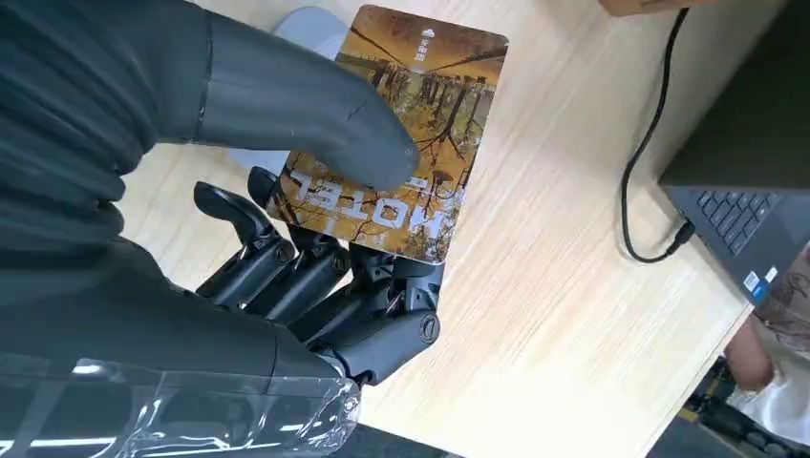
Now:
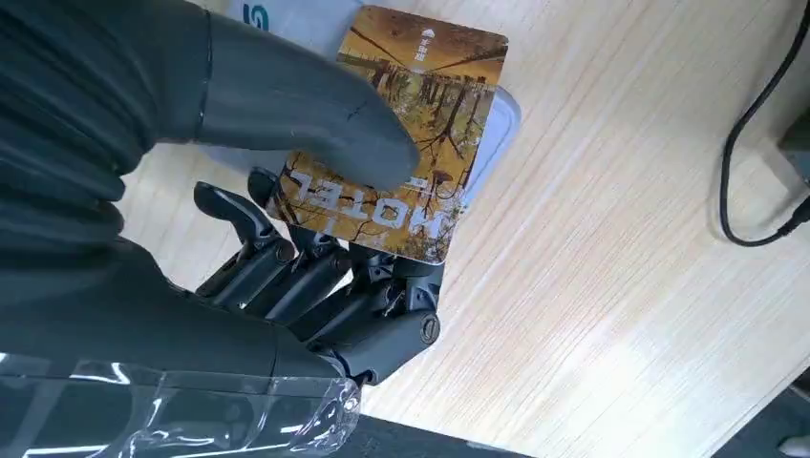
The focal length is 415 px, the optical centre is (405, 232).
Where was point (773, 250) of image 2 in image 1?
[665, 267]
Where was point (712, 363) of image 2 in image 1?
[629, 371]
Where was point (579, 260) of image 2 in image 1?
[520, 272]
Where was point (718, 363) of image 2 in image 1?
[634, 371]
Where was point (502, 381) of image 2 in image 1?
[458, 386]
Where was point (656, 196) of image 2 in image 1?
[576, 218]
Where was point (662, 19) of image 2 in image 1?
[571, 82]
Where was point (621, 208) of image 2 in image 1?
[550, 227]
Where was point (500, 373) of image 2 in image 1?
[456, 378]
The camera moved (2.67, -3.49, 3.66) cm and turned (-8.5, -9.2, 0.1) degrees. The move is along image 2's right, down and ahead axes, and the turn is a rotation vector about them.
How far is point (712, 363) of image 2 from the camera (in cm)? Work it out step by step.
Match in image 1: (629, 371)
Lens distortion: small
Without the rotation = (629, 371) rotated by (8.5, 9.2, -0.1) degrees = (713, 316)
Shift in y = 316 − 363 = -47 px
Pixels from centre = 316 − 232 = 84 px
Depth = (focal length × move down − pixels from centre × move ahead) / shift = (415 × (-3.49) − 84 × 3.66) / (-47) = (-1448.35 − 307.44) / (-47) = -1755.79 / (-47) = 37.4 cm
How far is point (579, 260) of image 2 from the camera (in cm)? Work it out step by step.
Match in image 1: (520, 272)
Lens distortion: small
Without the rotation = (520, 272) rotated by (8.5, 9.2, -0.1) degrees = (595, 210)
Shift in y = 210 − 260 = -50 px
Pixels from centre = 210 − 232 = -22 px
Depth = (focal length × move down − pixels from centre × move ahead) / shift = (415 × (-3.49) − (-22) × 3.66) / (-50) = (-1448.35 − (-80.52)) / (-50) = -1367.83 / (-50) = 27.4 cm
